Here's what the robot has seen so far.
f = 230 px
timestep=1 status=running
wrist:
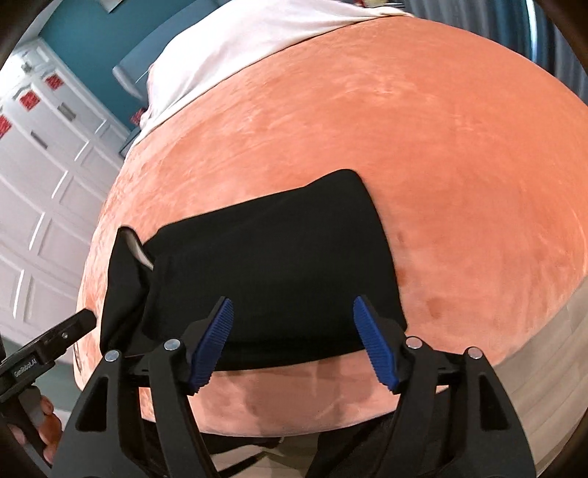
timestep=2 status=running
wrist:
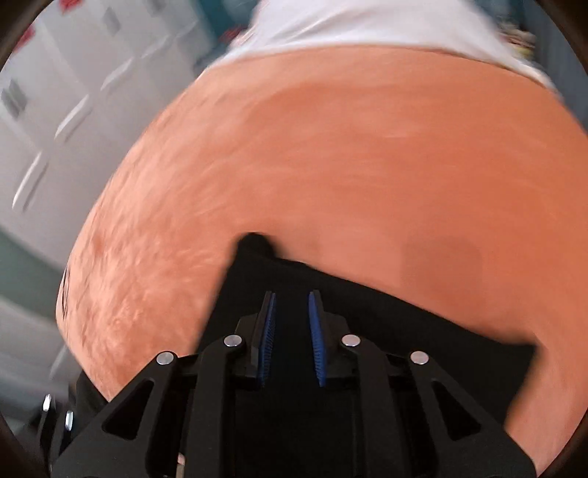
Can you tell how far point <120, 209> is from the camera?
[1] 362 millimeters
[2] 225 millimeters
[1]
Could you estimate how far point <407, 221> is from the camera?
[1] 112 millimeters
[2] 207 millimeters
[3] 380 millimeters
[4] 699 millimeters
[2]
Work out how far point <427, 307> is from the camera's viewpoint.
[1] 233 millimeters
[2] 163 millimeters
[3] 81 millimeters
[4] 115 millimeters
[2]
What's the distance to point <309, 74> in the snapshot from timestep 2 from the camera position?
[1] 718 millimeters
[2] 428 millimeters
[2]
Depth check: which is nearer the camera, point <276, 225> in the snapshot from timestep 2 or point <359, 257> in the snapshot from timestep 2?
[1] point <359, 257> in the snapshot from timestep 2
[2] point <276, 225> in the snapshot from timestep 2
[1]
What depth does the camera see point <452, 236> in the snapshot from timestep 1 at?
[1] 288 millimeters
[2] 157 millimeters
[2]
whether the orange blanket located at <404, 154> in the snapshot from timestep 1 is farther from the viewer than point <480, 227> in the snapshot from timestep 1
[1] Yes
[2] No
[1]
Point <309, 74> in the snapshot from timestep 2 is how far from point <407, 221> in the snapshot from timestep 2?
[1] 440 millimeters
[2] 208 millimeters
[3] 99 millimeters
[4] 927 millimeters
[1]
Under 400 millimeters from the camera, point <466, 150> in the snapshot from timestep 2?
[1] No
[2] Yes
[2]
